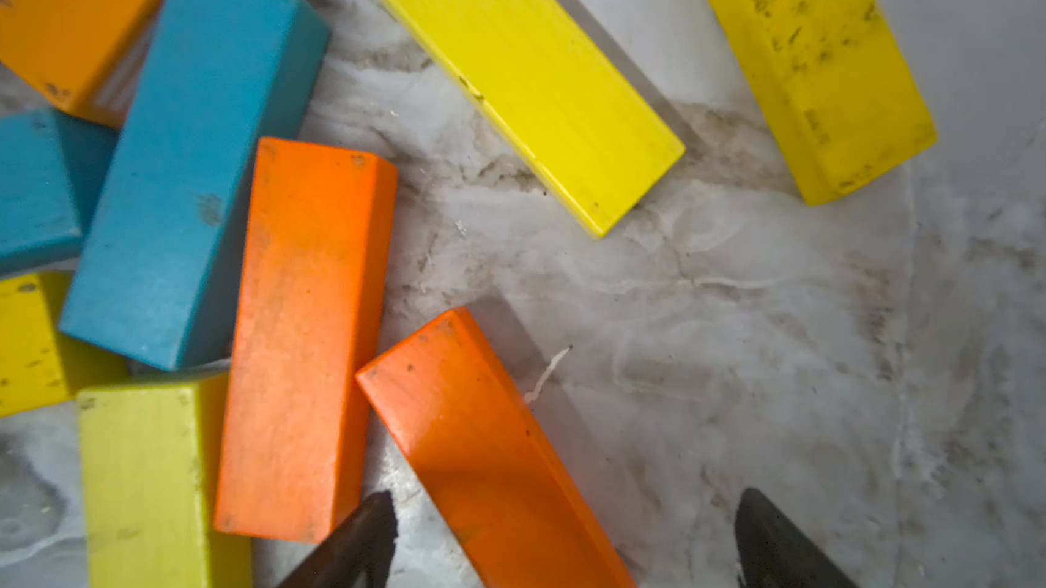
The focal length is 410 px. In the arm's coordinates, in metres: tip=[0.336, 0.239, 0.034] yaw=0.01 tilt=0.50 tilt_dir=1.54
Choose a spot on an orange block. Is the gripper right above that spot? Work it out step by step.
Orange block: pixel (496, 470)
Where the gripper would land: (569, 509)
Error right in the picture ≈ -0.017 m
Error up in the picture ≈ 0.008 m
Picture right, in the arm's axes = (cos(yaw), sin(yaw)) = (cos(0.01), sin(0.01)) = (1.000, 0.010)
Picture up, in the arm's axes = (-sin(yaw), cos(yaw)) = (-0.010, 1.000)
Move = error right × picture right + error up × picture up = -0.017 × (1.000, 0.010) + 0.008 × (-0.010, 1.000) = (-0.017, 0.008) m
Target = tip + move = (0.336, 0.239) + (-0.017, 0.008) = (0.319, 0.247) m
Distance to move = √((-0.017)² + 0.008²) = 0.019 m
Lined up (within 0.02 m)? 0.019 < 0.02, so yes
